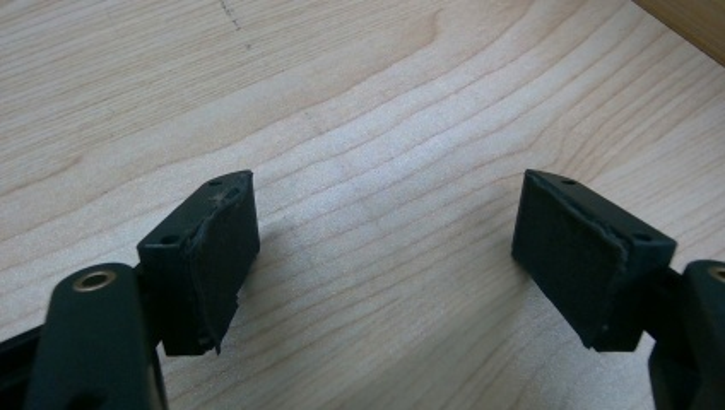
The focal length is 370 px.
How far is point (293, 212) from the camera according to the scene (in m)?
0.11

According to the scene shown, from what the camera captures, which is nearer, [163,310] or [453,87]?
[163,310]

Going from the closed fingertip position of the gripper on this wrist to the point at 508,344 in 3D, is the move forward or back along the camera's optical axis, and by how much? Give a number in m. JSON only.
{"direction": "back", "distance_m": 0.019}

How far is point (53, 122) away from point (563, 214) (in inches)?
5.92

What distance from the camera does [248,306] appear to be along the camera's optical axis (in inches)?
3.77

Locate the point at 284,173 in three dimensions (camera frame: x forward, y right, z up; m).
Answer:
(0.113, -0.024, 0.010)

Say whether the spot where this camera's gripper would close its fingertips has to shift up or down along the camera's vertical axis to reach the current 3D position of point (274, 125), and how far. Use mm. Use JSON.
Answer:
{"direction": "up", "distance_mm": 28}

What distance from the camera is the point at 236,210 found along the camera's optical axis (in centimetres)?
8.0

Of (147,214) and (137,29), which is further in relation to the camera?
(137,29)

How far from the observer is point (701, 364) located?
0.172 ft

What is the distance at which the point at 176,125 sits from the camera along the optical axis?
0.392 ft

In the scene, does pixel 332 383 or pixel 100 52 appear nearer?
pixel 332 383

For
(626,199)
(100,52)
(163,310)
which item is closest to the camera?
(163,310)

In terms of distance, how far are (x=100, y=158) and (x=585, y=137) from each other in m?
0.15

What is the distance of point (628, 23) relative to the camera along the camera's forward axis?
14.3 centimetres

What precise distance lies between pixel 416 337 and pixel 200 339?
0.05 meters

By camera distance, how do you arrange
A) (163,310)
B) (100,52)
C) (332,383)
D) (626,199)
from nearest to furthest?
1. (163,310)
2. (332,383)
3. (626,199)
4. (100,52)

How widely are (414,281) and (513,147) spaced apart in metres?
0.06

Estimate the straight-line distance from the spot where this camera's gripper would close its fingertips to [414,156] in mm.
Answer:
19

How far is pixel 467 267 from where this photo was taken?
0.10 meters

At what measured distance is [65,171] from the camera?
0.367 feet

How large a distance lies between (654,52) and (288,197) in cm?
14.4

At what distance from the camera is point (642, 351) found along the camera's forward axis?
0.295 ft

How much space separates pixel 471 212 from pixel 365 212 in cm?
3.1

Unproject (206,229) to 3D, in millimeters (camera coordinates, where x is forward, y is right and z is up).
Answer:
(66, -28, -4)

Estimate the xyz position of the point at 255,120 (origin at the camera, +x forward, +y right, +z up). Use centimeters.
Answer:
(12.1, -3.5, 2.8)

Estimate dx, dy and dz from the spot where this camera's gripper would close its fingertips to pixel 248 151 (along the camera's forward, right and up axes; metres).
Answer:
(0.004, -0.045, 0.019)
